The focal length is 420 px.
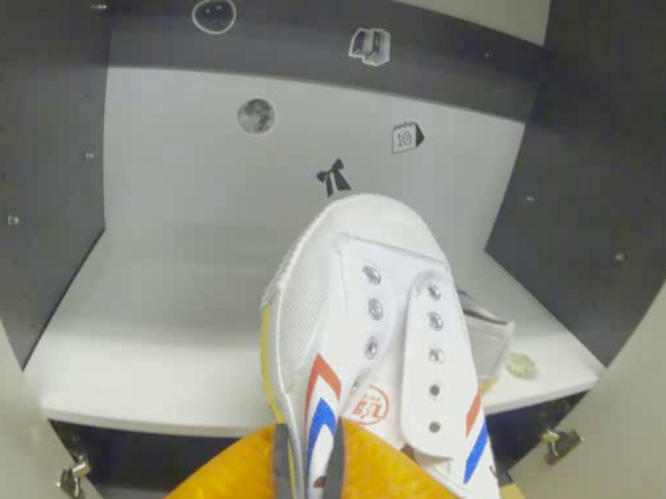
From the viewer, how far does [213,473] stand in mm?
98

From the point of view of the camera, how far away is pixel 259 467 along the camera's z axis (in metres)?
0.103

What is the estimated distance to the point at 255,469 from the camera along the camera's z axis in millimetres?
102

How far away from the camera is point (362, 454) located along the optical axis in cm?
10.8

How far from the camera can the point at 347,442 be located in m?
0.113
